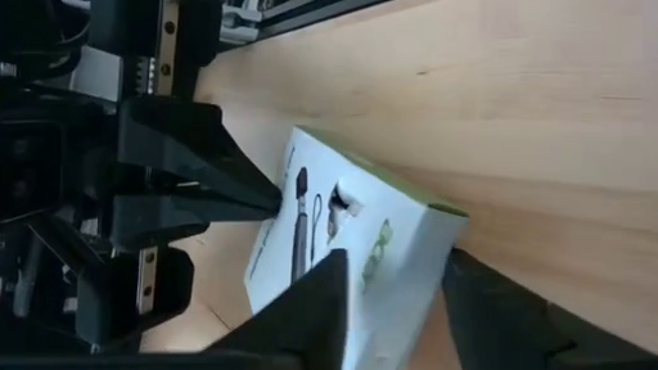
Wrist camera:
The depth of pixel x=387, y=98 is 15 centimeters.
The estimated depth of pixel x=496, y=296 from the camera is 7 centimeters.
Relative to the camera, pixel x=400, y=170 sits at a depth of 14 centimeters.
